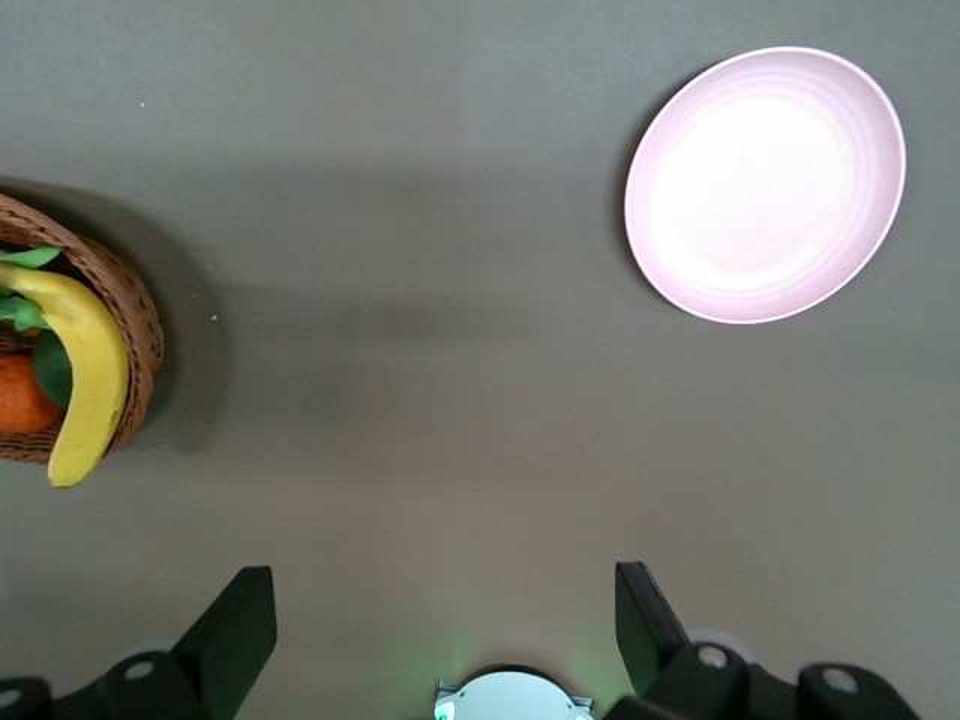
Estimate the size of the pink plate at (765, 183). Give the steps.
True size ≈ 19.4 cm
Edge pixels: (676, 96), (853, 273)
Apparent size = √((853 - 676)² + (273 - 96)²) = 250 px
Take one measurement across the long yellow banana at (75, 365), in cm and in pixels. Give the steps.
True size ≈ 15.5 cm
Edge pixels: (52, 273), (99, 459)
Apparent size = √((99 - 52)² + (459 - 273)²) = 192 px
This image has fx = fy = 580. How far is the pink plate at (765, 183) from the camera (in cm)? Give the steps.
Distance from the camera = focal length × true size / apparent size = 580 × 19.4 / 250 = 45.0 cm
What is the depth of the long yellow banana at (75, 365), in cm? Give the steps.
Distance from the camera = focal length × true size / apparent size = 580 × 15.5 / 192 = 46.8 cm
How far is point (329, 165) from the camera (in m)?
0.465
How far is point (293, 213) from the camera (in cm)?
48.2
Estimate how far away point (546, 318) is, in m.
0.500
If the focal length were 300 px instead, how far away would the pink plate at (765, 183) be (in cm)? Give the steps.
Distance from the camera = focal length × true size / apparent size = 300 × 19.4 / 250 = 23.3 cm
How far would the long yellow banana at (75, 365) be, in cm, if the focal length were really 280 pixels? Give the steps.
Distance from the camera = focal length × true size / apparent size = 280 × 15.5 / 192 = 22.6 cm
